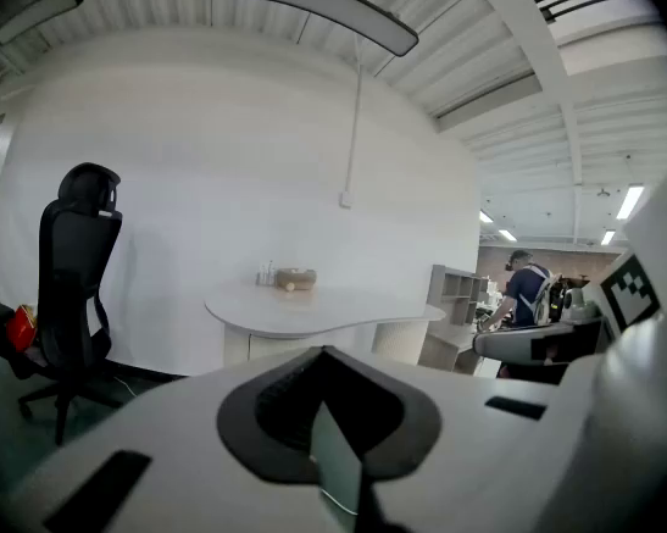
Depth to the spot at pixel (467, 332), please.
A. 12.5 inches B. 57.6 inches C. 123.8 inches D. 26.8 inches
Answer:
B
Please report how much more distance separates the camera from the spot at pixel (394, 134) than from the spot at pixel (277, 216).
A. 20.5 inches B. 11.2 inches
Answer:
B
is the spot at pixel (333, 265) further away than 30 inches from cam
A. No B. Yes
Answer:
B
What distance is there between the spot at pixel (467, 332) and the spot at pixel (277, 216)?
A. 732.8 inches B. 157.4 inches C. 72.9 inches D. 339.6 inches
Answer:
C
Distance of the spot at pixel (214, 100) relative to the spot at pixel (361, 207)?
A. 46.1 inches B. 79.3 inches
Answer:
A
Is the spot at pixel (361, 207) less than 34 inches from the camera?
A. Yes B. No
Answer:
B
Straight-line distance, the spot at pixel (394, 134) to the spot at pixel (333, 265)?
A. 74.1 inches B. 46.0 inches C. 28.6 inches
Answer:
B
